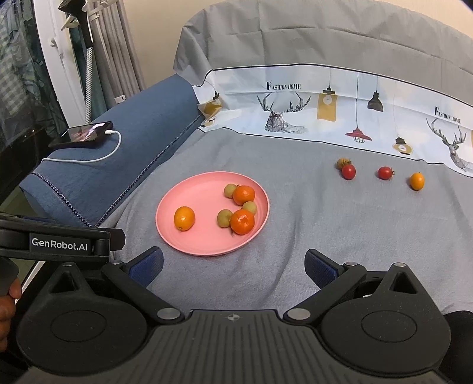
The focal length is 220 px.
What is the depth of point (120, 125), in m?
0.41
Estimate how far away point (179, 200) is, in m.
0.41
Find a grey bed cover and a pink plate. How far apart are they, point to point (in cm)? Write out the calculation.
Grey bed cover: pixel (295, 265), depth: about 29.3 cm
Pink plate: pixel (177, 236), depth: about 35.7 cm
Offset in the image plane: about 18.3 cm
Depth offset = 35.7 - 29.3 = 6.4 cm
Total distance = sqrt(offset in the image plane^2 + depth offset^2) = sqrt(18.3^2 + 6.4^2) = 19.4 cm
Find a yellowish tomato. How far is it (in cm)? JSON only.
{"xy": [343, 162], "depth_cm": 43.0}
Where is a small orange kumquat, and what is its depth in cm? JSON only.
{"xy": [417, 180], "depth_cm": 35.5}
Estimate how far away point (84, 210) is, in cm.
31.6
